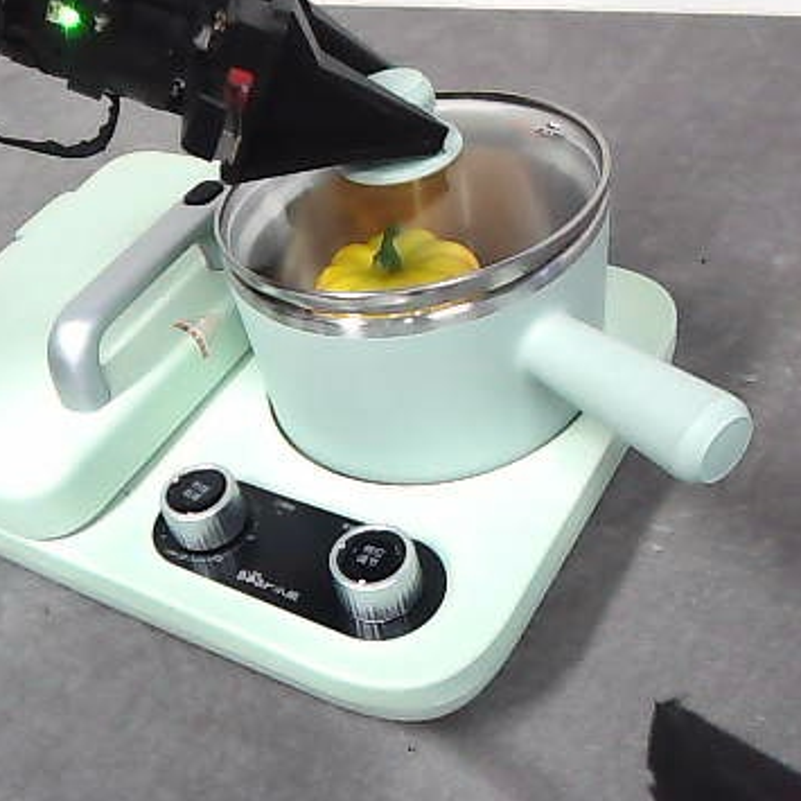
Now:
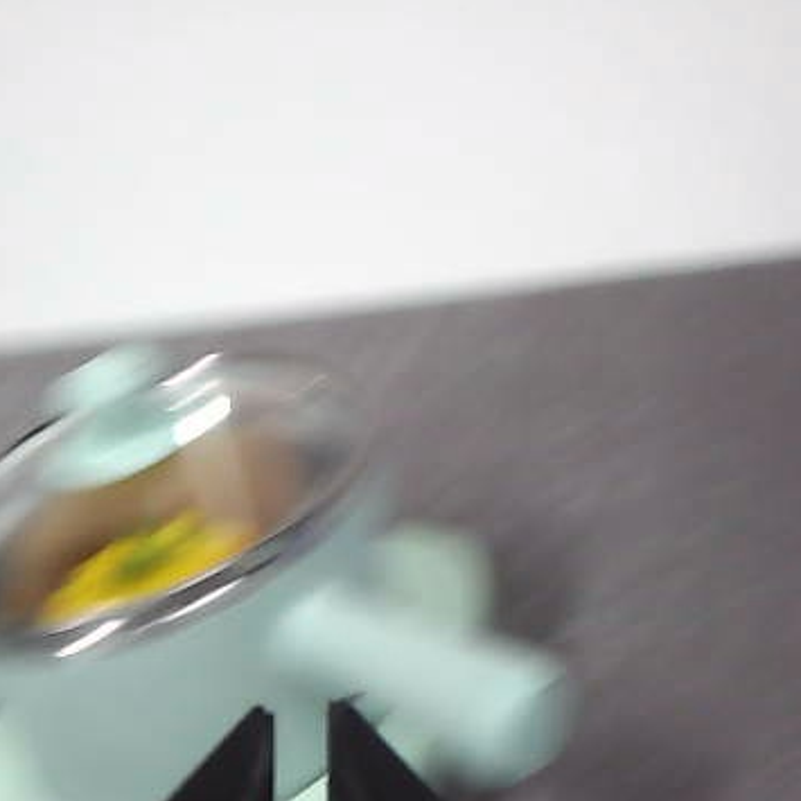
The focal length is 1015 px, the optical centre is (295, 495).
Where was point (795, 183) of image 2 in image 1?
out of view
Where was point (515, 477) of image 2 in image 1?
[727, 223]
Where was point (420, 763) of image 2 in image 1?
[600, 466]
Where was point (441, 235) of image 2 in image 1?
out of view
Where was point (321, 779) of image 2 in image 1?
[516, 464]
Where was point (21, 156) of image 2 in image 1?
out of view
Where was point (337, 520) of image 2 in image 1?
[582, 256]
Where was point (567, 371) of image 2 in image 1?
out of view
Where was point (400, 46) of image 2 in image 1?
out of view
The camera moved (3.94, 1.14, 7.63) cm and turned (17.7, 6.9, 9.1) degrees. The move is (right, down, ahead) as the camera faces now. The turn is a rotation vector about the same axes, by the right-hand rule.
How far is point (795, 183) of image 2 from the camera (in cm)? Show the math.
In image 1: out of view, so can't triangulate
Depth by eye ≈ 66.4 cm
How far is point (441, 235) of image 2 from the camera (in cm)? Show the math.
In image 1: out of view, so can't triangulate
Depth by eye ≈ 76.9 cm
